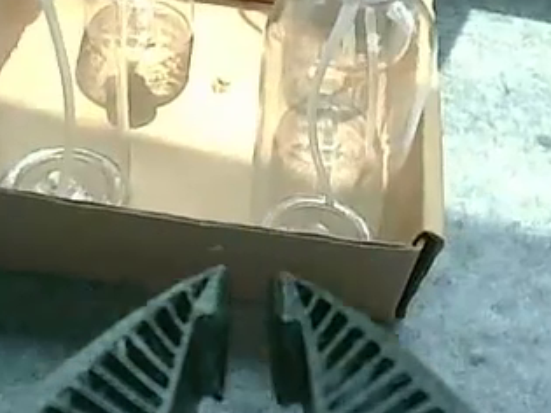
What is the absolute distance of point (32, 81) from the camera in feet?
0.608

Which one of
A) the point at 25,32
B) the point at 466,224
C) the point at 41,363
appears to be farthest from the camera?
the point at 466,224

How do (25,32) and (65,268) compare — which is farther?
(65,268)

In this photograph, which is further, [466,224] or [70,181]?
[466,224]

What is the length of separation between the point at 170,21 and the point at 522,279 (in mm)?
158

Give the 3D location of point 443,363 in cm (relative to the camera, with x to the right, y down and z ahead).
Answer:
(4.7, 4.3, 22.3)

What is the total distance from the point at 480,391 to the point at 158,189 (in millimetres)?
114

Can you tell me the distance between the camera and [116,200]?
0.234 metres

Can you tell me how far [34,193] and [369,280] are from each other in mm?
89

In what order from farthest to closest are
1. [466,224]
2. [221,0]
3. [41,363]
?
[221,0], [466,224], [41,363]

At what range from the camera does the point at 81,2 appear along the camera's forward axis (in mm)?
176

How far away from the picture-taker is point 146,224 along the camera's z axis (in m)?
0.202

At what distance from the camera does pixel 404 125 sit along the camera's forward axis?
0.191 meters

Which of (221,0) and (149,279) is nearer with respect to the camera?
(149,279)

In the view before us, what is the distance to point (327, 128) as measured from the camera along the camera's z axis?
0.191m

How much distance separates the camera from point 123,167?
233mm

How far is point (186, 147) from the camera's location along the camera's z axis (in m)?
0.267

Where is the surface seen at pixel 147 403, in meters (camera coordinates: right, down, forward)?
(-0.016, 0.024, 0.102)

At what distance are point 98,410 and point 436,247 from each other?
0.122 m

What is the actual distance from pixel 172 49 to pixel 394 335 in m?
0.140

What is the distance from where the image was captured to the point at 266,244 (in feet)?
0.668

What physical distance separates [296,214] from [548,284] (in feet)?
0.281

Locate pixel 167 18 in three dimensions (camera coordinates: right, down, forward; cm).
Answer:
(-4.1, -7.1, 29.5)
